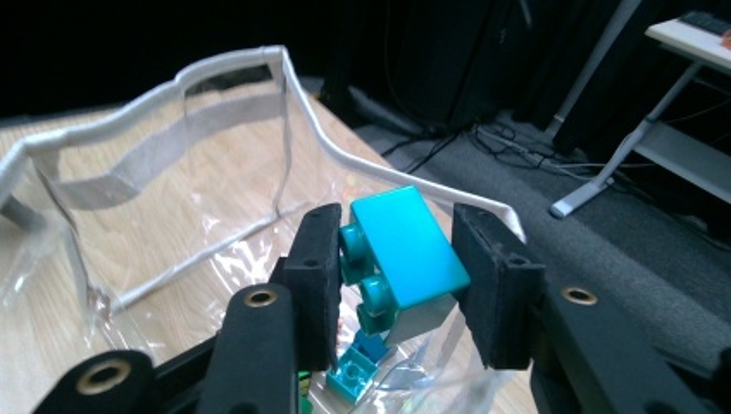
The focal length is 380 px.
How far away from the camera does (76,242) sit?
9.36 inches

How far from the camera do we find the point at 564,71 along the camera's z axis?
1831mm

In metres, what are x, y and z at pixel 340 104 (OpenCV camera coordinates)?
(-0.111, -0.466, 1.703)

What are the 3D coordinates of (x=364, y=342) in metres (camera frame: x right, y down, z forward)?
(0.000, 0.117, 0.323)

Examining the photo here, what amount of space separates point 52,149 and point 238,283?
0.728 ft

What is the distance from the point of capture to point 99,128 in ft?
0.602

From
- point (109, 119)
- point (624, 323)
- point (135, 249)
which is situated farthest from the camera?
point (135, 249)

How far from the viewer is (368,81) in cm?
166.8

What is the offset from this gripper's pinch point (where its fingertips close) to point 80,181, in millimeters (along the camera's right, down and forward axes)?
(-161, -20, 87)

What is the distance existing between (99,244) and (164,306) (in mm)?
104

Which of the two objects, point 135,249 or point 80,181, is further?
point 135,249

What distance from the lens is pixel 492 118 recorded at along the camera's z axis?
79.04 inches

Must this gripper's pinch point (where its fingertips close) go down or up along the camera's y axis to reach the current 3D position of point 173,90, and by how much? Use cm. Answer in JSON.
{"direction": "up", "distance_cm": 7.7}

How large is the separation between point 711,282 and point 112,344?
192.2cm

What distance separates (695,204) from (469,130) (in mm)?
1043

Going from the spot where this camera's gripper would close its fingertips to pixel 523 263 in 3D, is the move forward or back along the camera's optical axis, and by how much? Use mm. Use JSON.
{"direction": "back", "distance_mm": 40}

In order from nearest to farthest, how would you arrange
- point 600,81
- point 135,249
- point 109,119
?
point 109,119 < point 135,249 < point 600,81

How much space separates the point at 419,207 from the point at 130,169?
0.661 feet

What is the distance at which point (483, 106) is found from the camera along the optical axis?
1785mm

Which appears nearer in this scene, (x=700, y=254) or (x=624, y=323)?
(x=624, y=323)

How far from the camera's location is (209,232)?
15.82 inches

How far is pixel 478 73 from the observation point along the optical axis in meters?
1.501

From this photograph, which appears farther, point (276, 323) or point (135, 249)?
point (135, 249)

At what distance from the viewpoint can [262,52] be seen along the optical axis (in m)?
0.274

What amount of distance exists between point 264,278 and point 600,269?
140.2 centimetres

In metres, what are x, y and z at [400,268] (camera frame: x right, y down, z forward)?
(0.008, 0.014, 0.089)

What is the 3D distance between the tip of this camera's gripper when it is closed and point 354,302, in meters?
0.277
